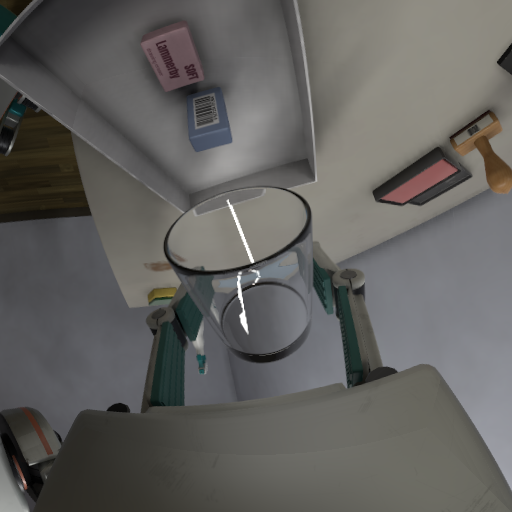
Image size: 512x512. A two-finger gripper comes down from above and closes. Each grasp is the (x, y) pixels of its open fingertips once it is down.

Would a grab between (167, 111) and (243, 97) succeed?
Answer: Yes

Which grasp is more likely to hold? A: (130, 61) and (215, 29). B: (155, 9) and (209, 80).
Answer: A

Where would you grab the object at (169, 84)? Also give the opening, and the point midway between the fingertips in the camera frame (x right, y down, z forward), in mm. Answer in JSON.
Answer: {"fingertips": [[133, 68], [219, 39]], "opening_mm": 44, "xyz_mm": [-39, -97, 88]}

